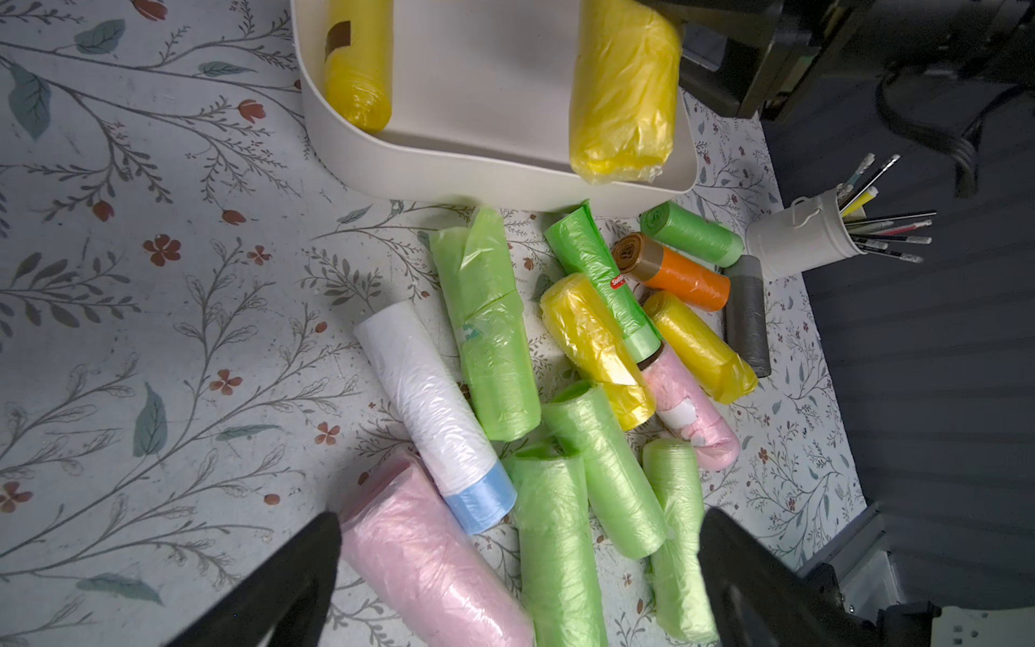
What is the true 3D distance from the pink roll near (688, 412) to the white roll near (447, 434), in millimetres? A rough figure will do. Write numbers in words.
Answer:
two hundred thirty-six millimetres
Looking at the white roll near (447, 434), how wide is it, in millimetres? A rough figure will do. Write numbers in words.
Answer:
thirty-nine millimetres
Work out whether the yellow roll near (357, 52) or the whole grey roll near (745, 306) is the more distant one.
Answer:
the whole grey roll
